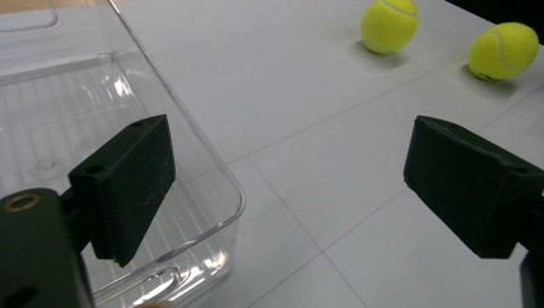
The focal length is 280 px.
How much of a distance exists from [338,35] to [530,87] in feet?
0.862

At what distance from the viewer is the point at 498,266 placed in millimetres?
193

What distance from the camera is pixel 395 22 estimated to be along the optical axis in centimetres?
31.7

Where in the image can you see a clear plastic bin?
(78, 128)

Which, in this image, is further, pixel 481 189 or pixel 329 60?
pixel 329 60

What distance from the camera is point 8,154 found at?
0.194m

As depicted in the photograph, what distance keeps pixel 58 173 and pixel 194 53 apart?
18.2 cm

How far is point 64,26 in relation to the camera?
30.9 centimetres

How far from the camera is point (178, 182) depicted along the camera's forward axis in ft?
0.648

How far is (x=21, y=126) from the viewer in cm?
21.2

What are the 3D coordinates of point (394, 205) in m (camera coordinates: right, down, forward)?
(0.094, 0.040, 0.213)

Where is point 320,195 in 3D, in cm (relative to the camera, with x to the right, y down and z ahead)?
(3.6, 3.1, 20.9)

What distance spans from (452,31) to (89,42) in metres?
0.523

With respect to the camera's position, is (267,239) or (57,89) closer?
(267,239)

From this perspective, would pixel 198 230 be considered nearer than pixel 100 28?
Yes

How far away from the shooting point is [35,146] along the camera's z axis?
0.201 m

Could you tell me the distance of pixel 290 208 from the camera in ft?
0.649

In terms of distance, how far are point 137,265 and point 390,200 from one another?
0.180m
